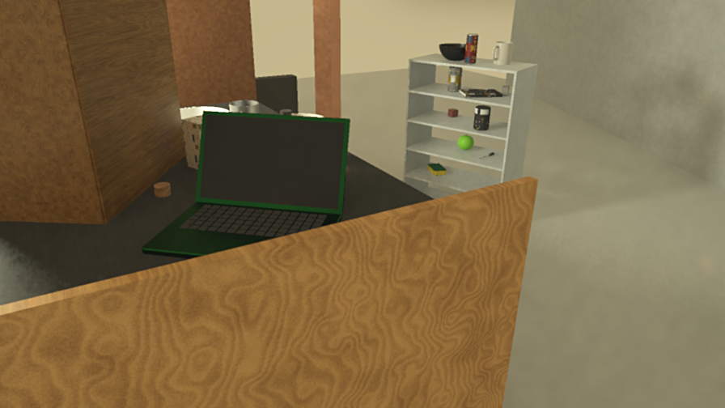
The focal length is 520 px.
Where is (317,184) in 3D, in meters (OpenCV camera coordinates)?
(-0.092, -0.041, 1.063)

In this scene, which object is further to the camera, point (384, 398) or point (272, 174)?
point (272, 174)

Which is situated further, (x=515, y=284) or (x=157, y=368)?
(x=515, y=284)

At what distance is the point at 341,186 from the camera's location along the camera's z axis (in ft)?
3.465

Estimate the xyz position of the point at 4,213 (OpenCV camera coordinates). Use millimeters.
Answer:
(-711, 18, 1029)

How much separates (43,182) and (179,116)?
0.439 m

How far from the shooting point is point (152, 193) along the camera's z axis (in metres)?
1.172

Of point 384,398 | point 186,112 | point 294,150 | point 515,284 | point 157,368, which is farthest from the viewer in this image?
point 186,112

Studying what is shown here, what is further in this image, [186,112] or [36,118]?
[186,112]

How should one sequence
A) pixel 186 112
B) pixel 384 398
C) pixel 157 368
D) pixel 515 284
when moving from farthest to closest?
1. pixel 186 112
2. pixel 515 284
3. pixel 384 398
4. pixel 157 368

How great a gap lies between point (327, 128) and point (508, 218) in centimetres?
40.5

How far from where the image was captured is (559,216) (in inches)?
107.40

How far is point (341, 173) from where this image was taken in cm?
105.6

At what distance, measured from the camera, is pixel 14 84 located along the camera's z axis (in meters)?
0.922

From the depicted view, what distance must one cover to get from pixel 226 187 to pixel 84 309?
541 millimetres

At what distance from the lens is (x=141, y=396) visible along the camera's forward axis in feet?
2.138

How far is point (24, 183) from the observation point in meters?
1.000

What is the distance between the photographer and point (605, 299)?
2.029m

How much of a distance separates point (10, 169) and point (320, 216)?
0.597 metres

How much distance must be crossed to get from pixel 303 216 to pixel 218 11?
1182 millimetres

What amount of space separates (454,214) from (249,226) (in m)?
0.402

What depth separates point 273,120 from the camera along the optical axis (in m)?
1.079

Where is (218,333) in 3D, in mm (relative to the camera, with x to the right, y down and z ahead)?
(-188, 170, 679)
